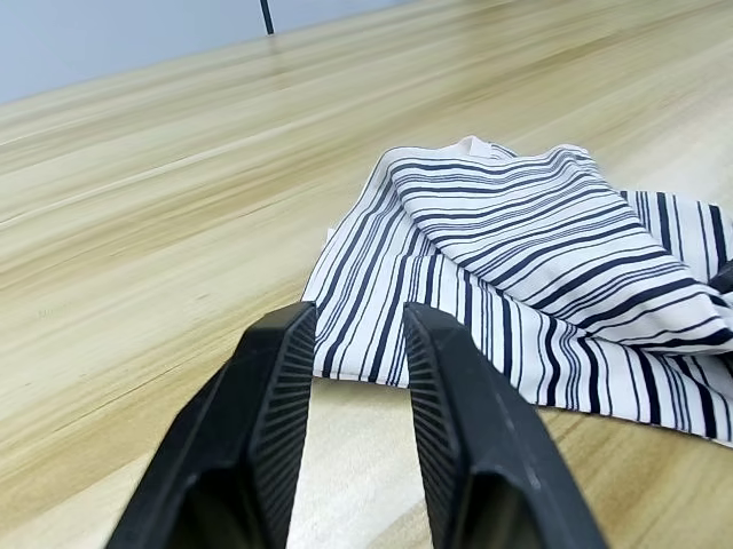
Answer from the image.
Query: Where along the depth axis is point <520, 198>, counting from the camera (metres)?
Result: 0.225 metres
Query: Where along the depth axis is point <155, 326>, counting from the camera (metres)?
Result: 0.195 metres
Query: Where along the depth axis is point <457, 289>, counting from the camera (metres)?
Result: 0.186 metres
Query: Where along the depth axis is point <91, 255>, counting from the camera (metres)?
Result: 0.246 metres
